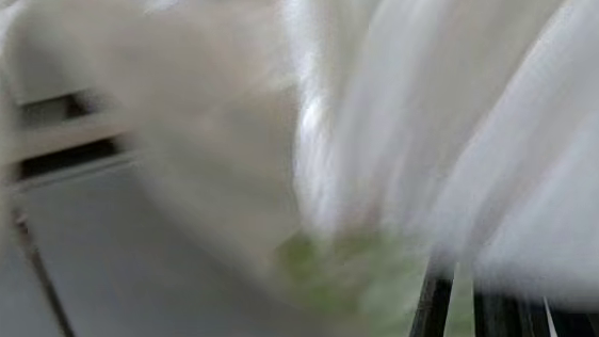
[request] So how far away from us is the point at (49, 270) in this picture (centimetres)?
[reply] 81.9 centimetres
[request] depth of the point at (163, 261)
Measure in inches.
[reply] 33.7 inches
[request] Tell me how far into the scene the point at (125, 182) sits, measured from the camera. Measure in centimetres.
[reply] 82.8 centimetres
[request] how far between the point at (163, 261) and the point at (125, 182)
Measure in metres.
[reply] 0.103 metres
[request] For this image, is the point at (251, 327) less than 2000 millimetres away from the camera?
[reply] yes
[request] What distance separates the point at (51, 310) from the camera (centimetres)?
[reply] 82.7 centimetres
